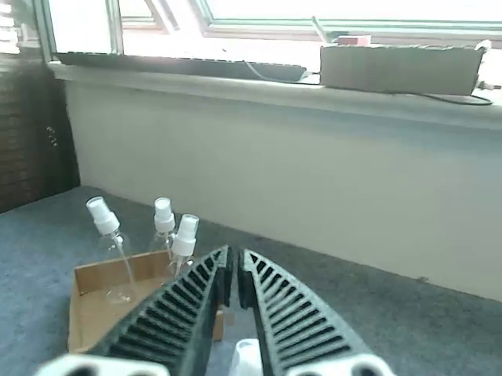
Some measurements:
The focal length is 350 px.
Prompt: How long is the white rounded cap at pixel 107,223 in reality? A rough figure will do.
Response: Best guess, 0.04 m.

